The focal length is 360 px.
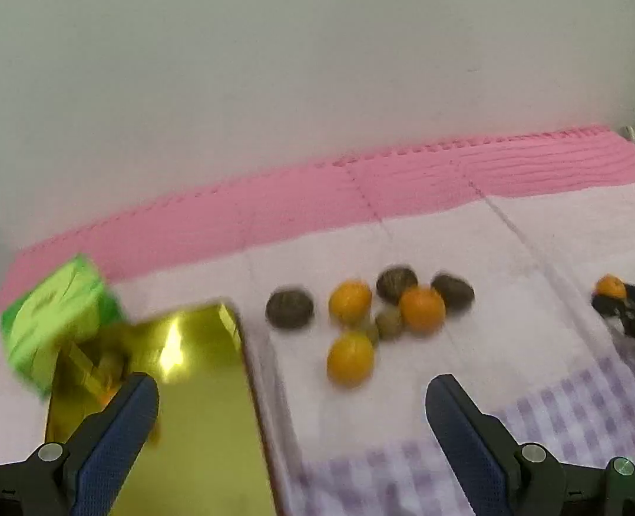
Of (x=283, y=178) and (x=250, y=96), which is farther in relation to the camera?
(x=283, y=178)

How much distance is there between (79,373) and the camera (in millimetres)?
275

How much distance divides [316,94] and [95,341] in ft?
1.300

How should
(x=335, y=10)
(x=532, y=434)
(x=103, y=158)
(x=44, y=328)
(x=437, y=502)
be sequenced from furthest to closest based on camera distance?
(x=103, y=158), (x=335, y=10), (x=44, y=328), (x=532, y=434), (x=437, y=502)

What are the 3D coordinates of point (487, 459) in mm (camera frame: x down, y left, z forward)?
(45, -39, 66)

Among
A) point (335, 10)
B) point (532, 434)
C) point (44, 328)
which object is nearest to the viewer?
point (532, 434)

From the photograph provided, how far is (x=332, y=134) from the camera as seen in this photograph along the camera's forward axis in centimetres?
49.6

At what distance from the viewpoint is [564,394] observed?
0.787 ft

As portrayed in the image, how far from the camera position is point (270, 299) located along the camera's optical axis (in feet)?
1.060

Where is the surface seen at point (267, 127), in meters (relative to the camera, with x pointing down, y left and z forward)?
(-0.178, 0.066, 0.468)

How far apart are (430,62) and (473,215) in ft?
0.758

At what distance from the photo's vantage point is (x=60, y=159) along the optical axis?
405mm

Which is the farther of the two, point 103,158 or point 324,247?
point 103,158

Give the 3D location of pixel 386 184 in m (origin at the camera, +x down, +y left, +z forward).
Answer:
(-0.098, -0.093, 0.471)

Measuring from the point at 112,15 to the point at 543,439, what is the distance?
607 mm

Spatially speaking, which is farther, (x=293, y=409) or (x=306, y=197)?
(x=306, y=197)

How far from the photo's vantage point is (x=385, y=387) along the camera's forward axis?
27.0 cm

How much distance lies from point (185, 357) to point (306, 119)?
0.343m

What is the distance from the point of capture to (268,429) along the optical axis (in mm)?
250

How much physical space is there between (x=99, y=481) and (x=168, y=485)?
0.213 meters

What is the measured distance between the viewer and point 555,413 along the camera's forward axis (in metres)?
0.231

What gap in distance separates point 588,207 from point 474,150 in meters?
0.200

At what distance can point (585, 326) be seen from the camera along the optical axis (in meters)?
0.275
